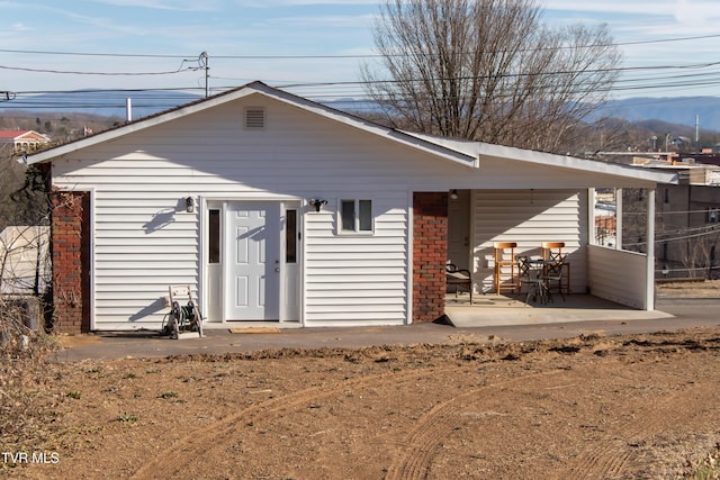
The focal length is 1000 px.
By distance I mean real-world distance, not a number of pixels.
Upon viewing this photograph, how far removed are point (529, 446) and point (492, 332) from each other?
329 inches

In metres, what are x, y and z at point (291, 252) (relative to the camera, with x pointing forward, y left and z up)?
(17.28, 1.17, -0.21)

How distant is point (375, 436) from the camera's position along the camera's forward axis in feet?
29.6

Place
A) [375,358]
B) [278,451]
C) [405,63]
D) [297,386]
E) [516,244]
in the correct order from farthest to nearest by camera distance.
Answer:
[405,63]
[516,244]
[375,358]
[297,386]
[278,451]

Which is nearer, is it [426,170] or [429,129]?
[426,170]

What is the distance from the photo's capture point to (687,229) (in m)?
52.5

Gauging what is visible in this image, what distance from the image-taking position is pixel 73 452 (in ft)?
27.7

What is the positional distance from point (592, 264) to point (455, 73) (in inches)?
653

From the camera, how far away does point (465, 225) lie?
2141 centimetres

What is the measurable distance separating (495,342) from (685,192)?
45396 mm

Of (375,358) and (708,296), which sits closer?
(375,358)

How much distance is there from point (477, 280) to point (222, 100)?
7.42 m

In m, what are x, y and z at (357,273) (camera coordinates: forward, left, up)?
(17.39, 0.05, -0.59)

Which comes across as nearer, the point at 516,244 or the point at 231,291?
the point at 231,291

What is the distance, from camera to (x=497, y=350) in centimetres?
1430

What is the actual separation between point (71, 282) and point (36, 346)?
641 centimetres

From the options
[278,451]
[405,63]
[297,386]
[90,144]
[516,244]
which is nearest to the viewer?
[278,451]

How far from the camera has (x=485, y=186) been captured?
1775 cm

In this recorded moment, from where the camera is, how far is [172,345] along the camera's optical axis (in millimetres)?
15711

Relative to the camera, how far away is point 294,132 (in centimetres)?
1697

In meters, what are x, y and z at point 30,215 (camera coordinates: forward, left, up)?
(19.12, 6.28, 0.47)

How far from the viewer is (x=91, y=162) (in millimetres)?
16594

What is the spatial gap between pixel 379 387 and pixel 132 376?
9.83 feet
